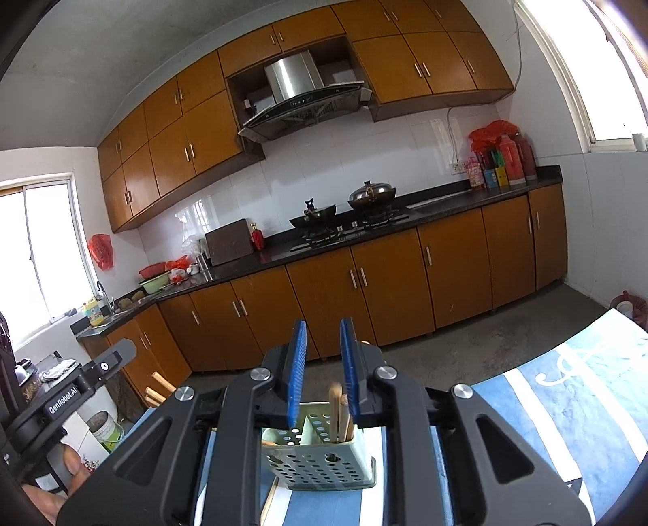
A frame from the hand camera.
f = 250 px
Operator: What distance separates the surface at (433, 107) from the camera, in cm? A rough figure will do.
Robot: 148 cm
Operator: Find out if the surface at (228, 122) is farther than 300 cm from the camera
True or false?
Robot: False
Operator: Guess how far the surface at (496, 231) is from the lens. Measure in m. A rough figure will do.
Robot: 1.20 m
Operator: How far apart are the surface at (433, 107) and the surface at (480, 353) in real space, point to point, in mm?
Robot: 1704 mm
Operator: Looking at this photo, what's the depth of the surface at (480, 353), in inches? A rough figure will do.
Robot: 44 in
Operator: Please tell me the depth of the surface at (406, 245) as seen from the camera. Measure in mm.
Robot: 1294 mm
